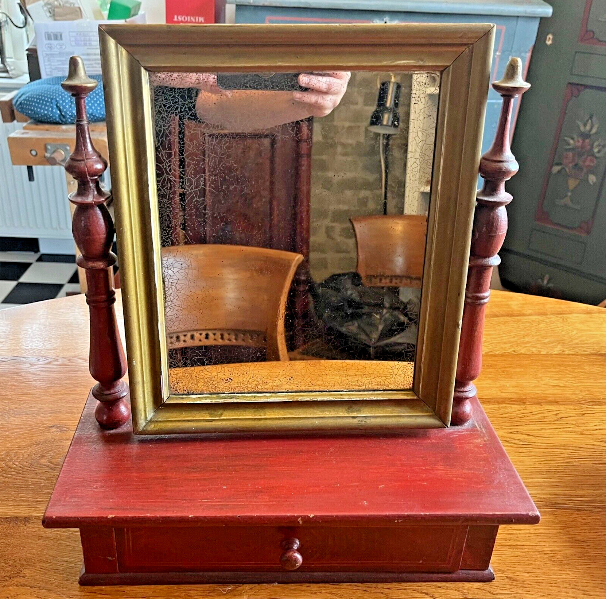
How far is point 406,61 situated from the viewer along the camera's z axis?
2.19 ft

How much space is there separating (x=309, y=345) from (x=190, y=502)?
0.23 meters

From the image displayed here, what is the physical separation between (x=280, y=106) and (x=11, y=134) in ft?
5.87

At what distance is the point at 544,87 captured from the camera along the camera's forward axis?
262 centimetres

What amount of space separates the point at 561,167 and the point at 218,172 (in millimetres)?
2284

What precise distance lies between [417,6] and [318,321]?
1.90m

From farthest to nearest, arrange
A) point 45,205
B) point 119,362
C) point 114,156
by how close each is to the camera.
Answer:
point 45,205 → point 119,362 → point 114,156

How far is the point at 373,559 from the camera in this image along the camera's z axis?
791mm

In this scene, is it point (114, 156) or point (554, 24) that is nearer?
point (114, 156)

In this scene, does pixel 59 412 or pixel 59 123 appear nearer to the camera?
pixel 59 412

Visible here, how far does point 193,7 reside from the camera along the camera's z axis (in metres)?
2.43

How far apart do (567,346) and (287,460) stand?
27.5 inches

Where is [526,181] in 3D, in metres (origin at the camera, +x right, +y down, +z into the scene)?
(0.96, -0.50, 2.78)

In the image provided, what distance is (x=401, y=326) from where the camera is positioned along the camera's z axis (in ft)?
2.63

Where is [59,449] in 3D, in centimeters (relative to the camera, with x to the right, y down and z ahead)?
(-35, 22, 94)

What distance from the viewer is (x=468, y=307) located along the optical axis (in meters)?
0.80

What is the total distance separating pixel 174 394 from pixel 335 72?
0.43 metres

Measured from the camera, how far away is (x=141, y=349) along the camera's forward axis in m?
0.77

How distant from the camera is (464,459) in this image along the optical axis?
819 millimetres

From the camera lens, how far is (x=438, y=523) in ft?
2.42

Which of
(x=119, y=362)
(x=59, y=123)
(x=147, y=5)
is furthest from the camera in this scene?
(x=147, y=5)

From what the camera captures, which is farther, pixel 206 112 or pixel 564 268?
pixel 564 268

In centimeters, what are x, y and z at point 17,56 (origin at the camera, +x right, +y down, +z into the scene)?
(-144, -123, 328)
